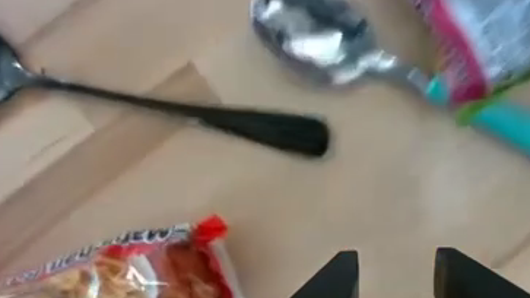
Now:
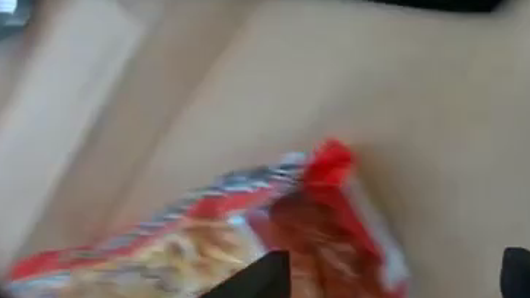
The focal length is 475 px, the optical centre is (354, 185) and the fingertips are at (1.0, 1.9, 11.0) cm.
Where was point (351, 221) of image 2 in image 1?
[219, 270]
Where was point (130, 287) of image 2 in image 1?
out of view
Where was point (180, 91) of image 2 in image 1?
[107, 173]
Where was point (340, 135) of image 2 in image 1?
[216, 217]
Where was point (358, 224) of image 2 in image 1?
[222, 273]
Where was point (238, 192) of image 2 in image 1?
[139, 243]
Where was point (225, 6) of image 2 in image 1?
[157, 127]
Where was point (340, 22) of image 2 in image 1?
[229, 148]
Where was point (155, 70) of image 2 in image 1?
[92, 157]
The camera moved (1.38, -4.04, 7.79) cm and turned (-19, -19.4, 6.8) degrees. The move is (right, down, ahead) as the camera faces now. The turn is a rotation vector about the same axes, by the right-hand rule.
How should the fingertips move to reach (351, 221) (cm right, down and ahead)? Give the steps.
Match in image 1: (219, 270)
Lens distortion: small
With the camera's turn undone = (219, 270) rotated by (19, 19.4, -6.8) degrees = (386, 115)
Parallax in y = 115 - 221 = -106 px
Pixels from centre = 115 - 185 = -70 px
Depth = (focal length * move down - pixels from centre * move ahead) / parallax = (475 * (-4.04) - (-70) * 7.79) / (-106) = (-1919 - (-545.3)) / (-106) = -1373.7 / (-106) = 13.0 cm
Right of the camera = (x - centre x) * depth / focal length = (351 - 354) * 13.0 / 475 = -0.1 cm
Down from the camera = (y - centre y) * depth / focal length = (221 - 185) * 13.0 / 475 = 1.0 cm
From the fingertips = (right, down, depth) - fingertips = (-0.1, 1.0, 13.0) - (1.0, 1.9, 11.0) = (-1.1, -0.9, 2.0) cm
Between the fingers? no
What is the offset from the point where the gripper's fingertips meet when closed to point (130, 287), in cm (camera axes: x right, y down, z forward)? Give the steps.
Match in image 1: out of view, so can't triangulate
Depth by eye: about 14.4 cm
Right of the camera = (x - centre x) * depth / focal length = (130 - 354) * 14.4 / 475 = -6.8 cm
Down from the camera = (y - centre y) * depth / focal length = (287 - 185) * 14.4 / 475 = 3.1 cm
From the fingertips = (right, down, depth) - fingertips = (-6.8, 3.1, 14.4) - (1.0, 1.9, 11.0) = (-7.8, 1.2, 3.4) cm
Between the fingers? no
